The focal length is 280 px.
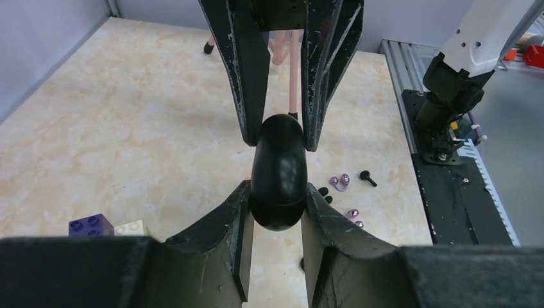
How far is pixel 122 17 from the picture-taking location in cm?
73.9

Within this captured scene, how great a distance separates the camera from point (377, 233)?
1.315 ft

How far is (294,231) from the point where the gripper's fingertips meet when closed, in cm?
25.9

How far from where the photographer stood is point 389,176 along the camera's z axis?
46.6cm

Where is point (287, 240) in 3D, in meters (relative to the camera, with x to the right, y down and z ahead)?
(0.015, 0.120, 0.381)

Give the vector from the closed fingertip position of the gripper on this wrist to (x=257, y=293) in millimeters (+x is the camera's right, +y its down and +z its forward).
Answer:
(-23, 151, 188)

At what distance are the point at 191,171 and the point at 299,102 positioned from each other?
0.254 meters

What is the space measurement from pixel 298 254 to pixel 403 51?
61.2 centimetres

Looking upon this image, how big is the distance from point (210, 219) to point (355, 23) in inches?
5.14

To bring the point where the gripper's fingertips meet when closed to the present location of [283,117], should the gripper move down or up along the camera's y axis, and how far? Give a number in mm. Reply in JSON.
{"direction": "up", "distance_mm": 38}

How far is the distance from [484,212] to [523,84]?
1.459ft

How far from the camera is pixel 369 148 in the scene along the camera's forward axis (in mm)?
501

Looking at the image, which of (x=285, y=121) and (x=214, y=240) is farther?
(x=285, y=121)

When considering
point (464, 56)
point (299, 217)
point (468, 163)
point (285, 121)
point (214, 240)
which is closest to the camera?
point (214, 240)

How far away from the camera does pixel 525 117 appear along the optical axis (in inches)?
23.16

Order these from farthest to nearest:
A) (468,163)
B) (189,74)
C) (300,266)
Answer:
(189,74)
(468,163)
(300,266)

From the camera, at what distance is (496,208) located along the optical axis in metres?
0.436

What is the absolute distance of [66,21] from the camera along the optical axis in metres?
0.605

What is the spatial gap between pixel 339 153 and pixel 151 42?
0.505 meters

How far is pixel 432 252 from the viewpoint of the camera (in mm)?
33

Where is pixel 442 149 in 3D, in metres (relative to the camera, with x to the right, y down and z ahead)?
(0.297, -0.009, 0.494)

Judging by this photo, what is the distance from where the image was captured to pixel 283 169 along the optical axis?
0.117m

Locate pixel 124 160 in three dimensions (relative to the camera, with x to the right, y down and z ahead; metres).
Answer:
(-0.242, 0.011, 0.437)

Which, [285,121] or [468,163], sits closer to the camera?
[285,121]

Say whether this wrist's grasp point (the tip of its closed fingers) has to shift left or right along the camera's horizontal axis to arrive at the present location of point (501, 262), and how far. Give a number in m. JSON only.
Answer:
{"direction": "right", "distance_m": 0.027}

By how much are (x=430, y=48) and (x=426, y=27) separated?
57mm

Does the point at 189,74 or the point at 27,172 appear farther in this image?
the point at 189,74
